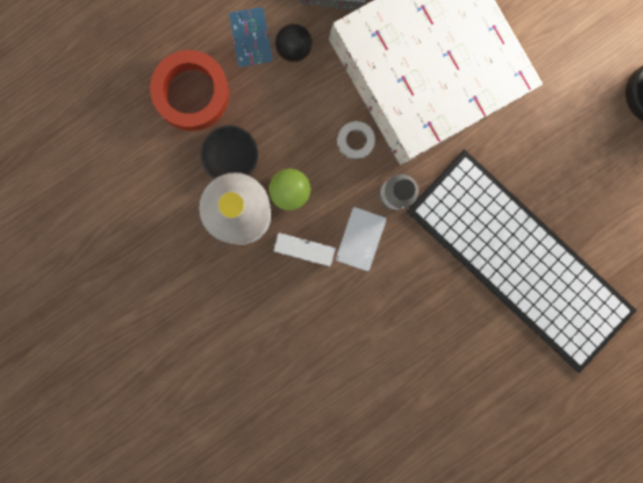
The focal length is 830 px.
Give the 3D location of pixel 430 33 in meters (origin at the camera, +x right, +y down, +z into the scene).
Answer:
(0.156, -0.298, 1.189)

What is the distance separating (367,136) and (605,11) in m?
0.422

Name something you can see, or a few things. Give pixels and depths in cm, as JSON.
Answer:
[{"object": "bowl", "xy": [229, 151], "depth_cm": 126.1}]

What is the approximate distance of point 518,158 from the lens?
1289mm

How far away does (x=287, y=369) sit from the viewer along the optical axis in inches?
49.87

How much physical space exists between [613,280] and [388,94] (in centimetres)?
45.8

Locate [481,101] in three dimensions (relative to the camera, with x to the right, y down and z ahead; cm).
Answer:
(22.9, -20.0, 119.2)

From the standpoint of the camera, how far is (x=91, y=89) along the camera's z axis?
4.115ft

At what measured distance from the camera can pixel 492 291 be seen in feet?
4.176

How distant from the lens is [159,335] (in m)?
1.256

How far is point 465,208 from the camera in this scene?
4.156 feet

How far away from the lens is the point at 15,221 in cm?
124.6

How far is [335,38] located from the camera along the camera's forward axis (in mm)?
1227
